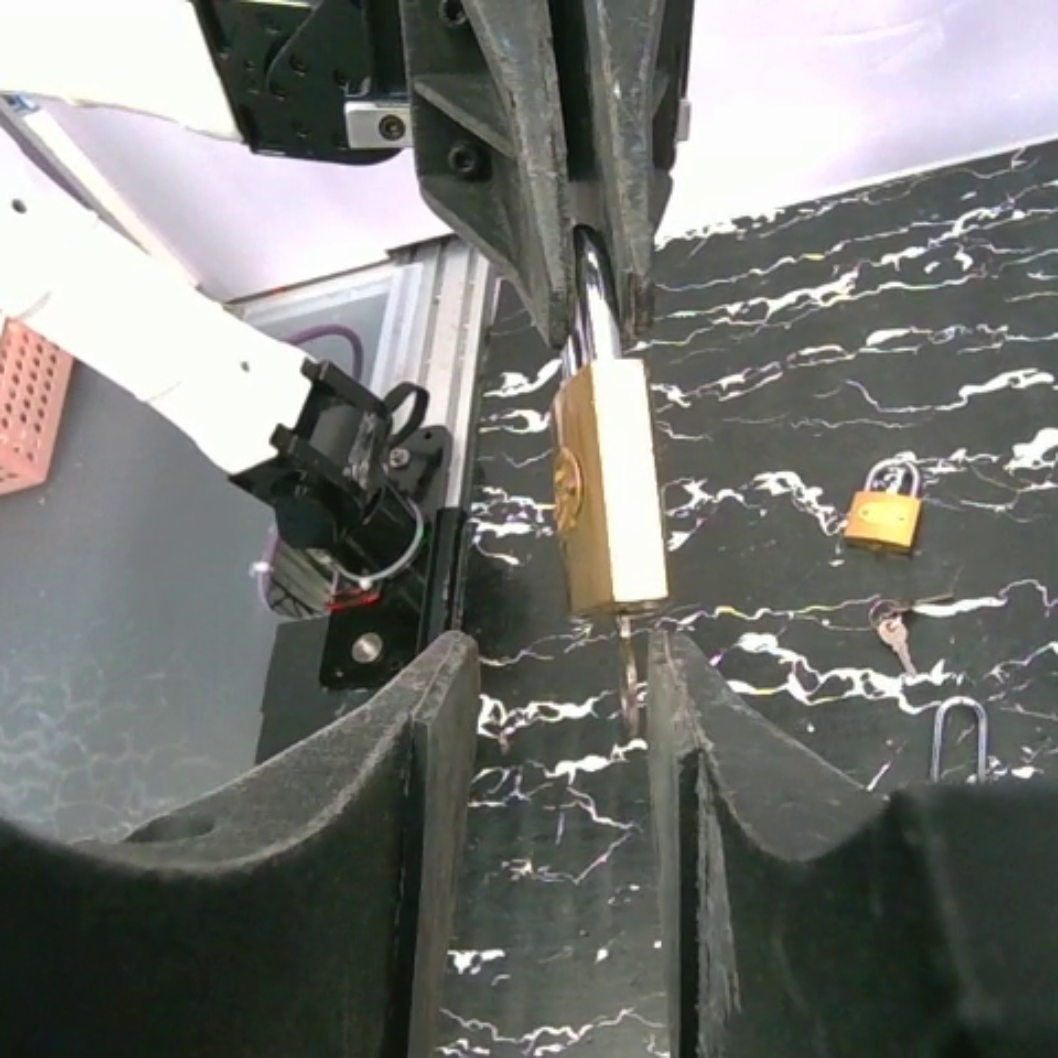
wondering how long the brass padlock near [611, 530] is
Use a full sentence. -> The estimate for the length of the brass padlock near [611, 530] is 67 mm.
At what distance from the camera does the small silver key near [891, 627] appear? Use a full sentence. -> From the lens, the small silver key near [891, 627] is about 504 mm away.
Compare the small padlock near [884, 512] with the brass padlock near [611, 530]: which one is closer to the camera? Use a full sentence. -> Of the small padlock near [884, 512] and the brass padlock near [611, 530], the shallower in depth is the brass padlock.
